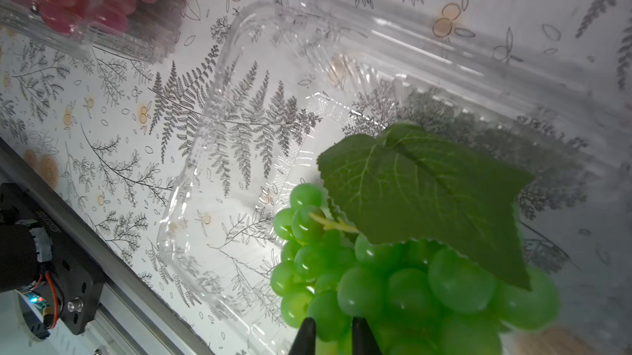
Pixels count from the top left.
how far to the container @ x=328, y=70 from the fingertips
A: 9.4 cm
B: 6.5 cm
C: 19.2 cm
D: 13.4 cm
D

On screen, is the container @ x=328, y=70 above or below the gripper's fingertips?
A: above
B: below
A

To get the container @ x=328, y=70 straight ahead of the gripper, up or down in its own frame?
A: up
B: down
A

